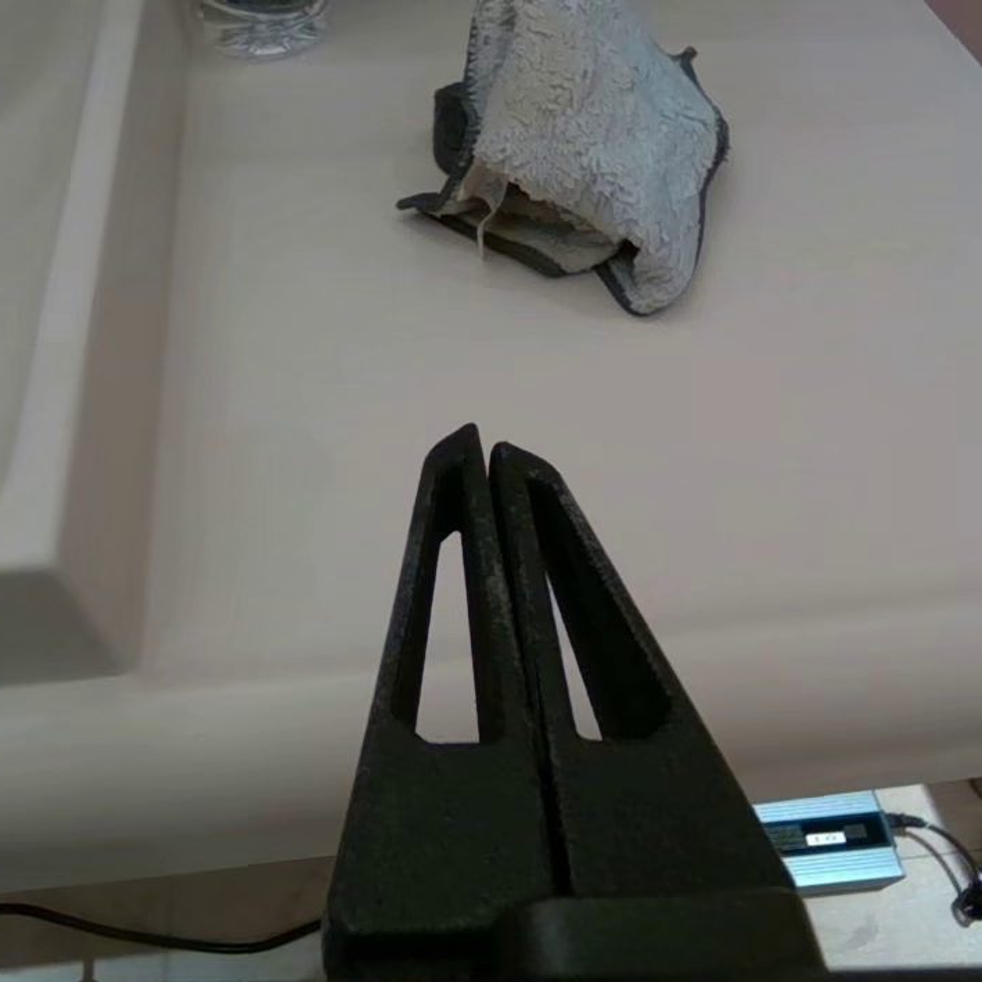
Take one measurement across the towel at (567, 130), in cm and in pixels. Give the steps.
Actual size ≈ 9.6 cm
Edges: (457, 82), (707, 192)
Size in the image = √((707 - 457)² + (192 - 82)²) = 273 px
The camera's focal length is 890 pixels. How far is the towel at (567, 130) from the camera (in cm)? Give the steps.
Depth = focal length × actual size / size in the image = 890 × 9.6 / 273 = 31.3 cm
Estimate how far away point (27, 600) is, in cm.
20.9
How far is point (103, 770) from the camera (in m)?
0.23
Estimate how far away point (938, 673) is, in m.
0.24
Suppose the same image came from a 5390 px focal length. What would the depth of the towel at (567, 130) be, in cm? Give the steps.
Depth = focal length × actual size / size in the image = 5390 × 9.6 / 273 = 189.5 cm
